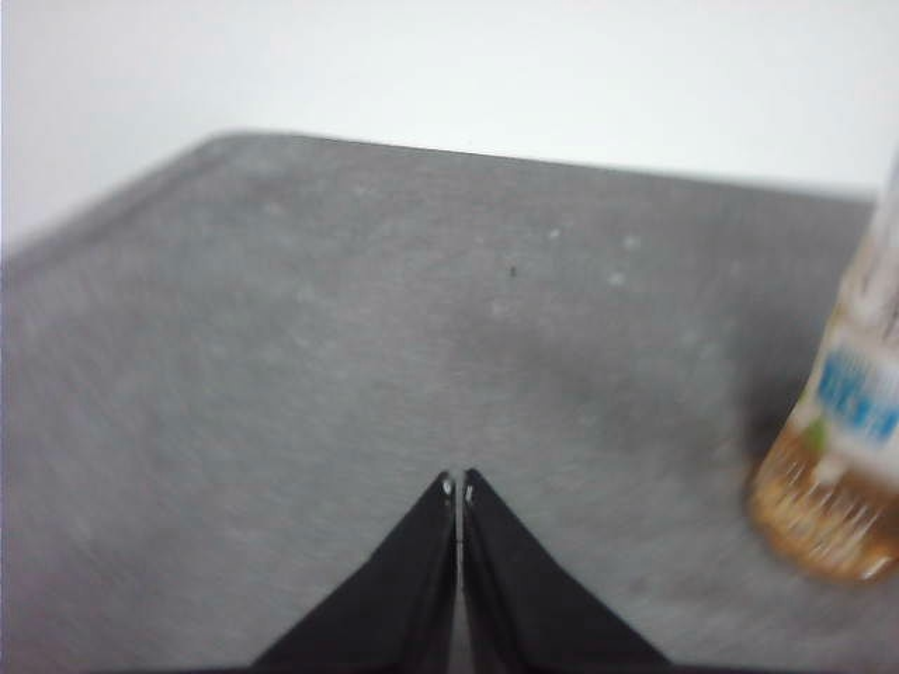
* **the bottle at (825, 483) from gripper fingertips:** 7.4 inches
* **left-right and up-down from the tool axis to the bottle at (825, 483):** right: 5.5 inches, down: 2.7 inches
